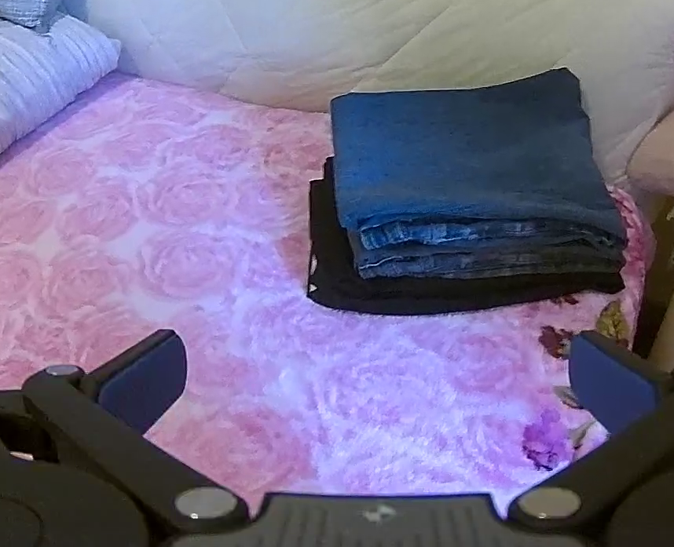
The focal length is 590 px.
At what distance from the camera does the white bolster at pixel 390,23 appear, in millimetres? 846 millimetres
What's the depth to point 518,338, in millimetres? 643 millimetres
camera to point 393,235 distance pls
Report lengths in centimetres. 65 centimetres
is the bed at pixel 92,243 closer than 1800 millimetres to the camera Yep
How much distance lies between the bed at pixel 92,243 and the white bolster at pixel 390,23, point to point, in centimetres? 56 centimetres
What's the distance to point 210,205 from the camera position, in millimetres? 838 millimetres
